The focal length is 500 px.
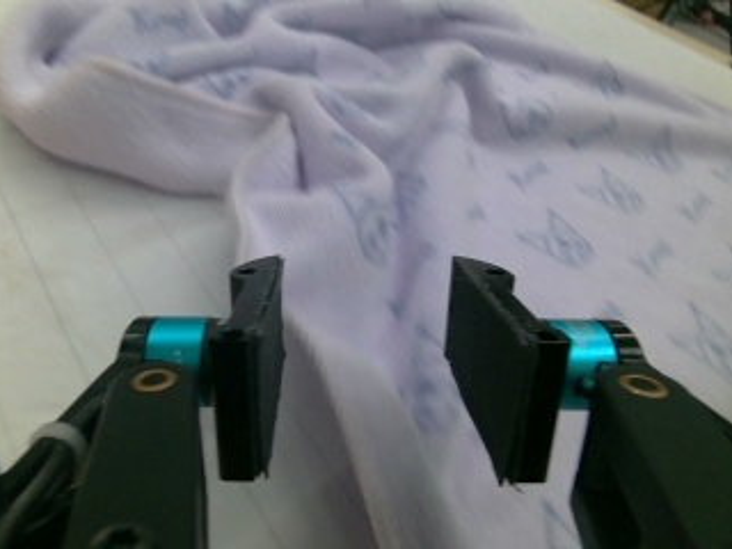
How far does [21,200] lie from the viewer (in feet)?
0.497

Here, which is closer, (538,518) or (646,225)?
(538,518)

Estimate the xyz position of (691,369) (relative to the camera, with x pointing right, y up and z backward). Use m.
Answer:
(0.108, -0.032, -0.176)

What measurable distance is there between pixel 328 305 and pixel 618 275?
125mm

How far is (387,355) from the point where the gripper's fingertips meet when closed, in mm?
25

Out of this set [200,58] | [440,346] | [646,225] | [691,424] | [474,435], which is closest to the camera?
[691,424]

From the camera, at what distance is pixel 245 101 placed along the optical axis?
18.4 cm

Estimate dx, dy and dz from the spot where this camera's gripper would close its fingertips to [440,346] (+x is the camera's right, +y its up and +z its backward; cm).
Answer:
(2.1, -1.4, -2.9)

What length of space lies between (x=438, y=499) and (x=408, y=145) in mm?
143

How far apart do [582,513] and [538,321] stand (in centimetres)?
2.8

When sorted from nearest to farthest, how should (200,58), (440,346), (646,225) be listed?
(440,346) → (200,58) → (646,225)

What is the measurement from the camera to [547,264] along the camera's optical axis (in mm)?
190

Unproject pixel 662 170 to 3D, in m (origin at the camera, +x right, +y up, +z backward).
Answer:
(0.145, 0.051, -0.258)

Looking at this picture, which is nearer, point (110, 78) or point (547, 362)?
point (547, 362)

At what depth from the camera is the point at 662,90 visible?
300mm

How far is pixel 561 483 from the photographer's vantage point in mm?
115

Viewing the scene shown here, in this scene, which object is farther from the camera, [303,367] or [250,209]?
[250,209]

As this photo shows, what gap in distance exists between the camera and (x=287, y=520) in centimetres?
11.2

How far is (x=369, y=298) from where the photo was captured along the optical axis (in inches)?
5.67

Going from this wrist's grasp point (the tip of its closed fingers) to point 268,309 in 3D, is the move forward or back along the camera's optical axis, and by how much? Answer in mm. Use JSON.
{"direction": "back", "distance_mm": 35}

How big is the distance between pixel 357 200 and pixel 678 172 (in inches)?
7.40

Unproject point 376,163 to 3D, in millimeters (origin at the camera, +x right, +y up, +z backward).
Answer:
(3, 38, -172)

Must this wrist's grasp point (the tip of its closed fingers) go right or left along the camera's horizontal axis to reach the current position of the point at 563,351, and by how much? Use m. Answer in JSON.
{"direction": "right", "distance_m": 0.029}

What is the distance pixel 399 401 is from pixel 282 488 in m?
0.037

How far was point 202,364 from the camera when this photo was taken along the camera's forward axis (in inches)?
2.89

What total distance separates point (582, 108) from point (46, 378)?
260 millimetres

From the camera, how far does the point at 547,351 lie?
0.074 metres
